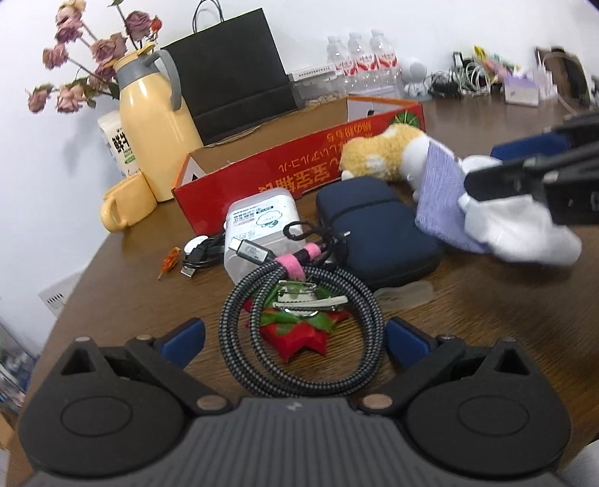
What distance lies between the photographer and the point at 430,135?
41.8 cm

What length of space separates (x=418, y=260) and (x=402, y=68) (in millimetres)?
720

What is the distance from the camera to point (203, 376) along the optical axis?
0.167 meters

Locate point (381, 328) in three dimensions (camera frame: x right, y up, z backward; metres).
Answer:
(0.044, -0.045, -0.142)

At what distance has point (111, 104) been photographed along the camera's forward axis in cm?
59.7

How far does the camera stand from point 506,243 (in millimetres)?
160

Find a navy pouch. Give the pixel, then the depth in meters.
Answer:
(374,236), 0.190 meters

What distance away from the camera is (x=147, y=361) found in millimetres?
74

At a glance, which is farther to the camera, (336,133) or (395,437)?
(336,133)

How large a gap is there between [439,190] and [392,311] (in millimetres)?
103

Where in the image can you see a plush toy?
(382, 152)

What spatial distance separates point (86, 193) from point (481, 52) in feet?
4.454

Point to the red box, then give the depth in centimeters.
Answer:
[291, 168], 31.2 centimeters

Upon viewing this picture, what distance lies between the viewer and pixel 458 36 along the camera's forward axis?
2.071 feet

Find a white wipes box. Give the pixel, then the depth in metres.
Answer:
(260, 228), 0.215 metres

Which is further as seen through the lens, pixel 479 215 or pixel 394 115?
pixel 394 115

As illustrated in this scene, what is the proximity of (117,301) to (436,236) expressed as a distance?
0.330m

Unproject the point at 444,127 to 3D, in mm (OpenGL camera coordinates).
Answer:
(265, 215, -441)

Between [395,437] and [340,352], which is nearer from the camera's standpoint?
[395,437]

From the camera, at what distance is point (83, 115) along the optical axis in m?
0.587

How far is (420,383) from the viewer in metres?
0.065

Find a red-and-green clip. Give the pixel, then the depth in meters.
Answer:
(298,331), 0.150 meters
